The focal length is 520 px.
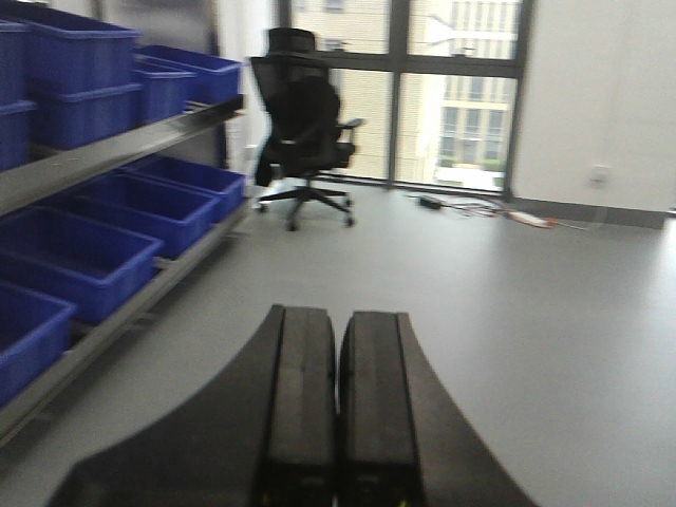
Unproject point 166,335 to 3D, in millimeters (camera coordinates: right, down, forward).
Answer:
(-592, 387, 1940)

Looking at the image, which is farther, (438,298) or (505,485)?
(438,298)

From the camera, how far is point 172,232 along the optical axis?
2073 mm

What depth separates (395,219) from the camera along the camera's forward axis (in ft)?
10.543

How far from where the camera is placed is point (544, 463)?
139.9 cm

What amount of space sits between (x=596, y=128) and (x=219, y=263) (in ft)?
7.605

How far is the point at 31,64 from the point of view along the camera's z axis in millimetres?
1365

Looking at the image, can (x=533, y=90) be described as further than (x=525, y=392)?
Yes

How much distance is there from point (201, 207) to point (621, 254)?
213.4 cm

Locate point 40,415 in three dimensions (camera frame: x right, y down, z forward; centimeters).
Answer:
(-82.6, 53.5, 152.7)

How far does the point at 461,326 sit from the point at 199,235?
1.167m

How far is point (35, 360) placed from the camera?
139.7 cm

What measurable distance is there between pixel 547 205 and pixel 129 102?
8.581 ft

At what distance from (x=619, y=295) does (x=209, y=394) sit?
2.585 metres

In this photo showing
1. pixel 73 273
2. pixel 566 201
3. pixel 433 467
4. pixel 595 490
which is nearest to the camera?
pixel 433 467

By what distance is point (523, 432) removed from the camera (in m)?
1.508

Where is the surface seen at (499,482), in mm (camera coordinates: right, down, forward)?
(23, 33, 70)

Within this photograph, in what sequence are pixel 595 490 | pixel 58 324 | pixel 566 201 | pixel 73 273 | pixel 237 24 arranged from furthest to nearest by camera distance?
pixel 566 201 > pixel 237 24 > pixel 73 273 > pixel 58 324 > pixel 595 490

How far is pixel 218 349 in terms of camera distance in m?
1.863

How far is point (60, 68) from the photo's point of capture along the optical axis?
1.361 meters

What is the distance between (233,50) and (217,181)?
80.0 cm

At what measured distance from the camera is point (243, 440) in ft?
0.240

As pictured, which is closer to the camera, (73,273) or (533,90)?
(73,273)
